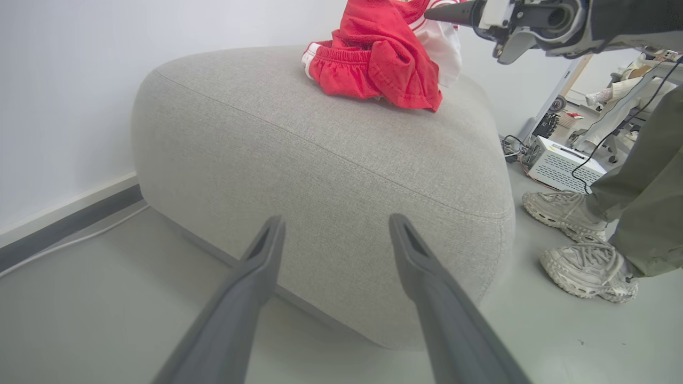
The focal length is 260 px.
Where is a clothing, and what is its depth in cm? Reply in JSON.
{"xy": [384, 64], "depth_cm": 32.4}
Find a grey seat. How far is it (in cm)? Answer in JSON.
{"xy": [320, 149], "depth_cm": 29.1}
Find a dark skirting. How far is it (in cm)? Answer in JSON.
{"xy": [64, 224], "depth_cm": 47.6}
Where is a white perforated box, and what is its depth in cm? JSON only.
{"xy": [560, 162], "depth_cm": 116.4}
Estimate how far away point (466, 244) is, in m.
0.270
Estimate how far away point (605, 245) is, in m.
0.683
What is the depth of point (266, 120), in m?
0.305
